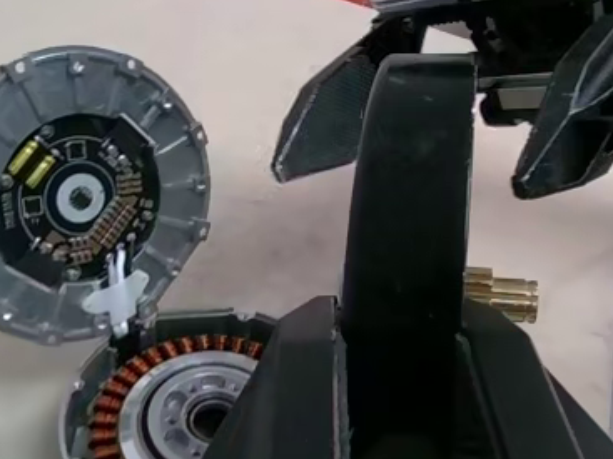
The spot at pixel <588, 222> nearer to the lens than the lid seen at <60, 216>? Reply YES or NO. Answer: NO
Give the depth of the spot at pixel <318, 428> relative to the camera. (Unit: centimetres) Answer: 6.3 centimetres
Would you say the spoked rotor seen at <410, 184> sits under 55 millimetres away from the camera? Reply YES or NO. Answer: NO
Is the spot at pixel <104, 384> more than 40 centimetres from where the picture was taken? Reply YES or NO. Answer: NO
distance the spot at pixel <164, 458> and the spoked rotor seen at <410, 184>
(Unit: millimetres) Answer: 138 millimetres
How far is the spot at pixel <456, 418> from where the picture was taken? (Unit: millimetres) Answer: 74 millimetres
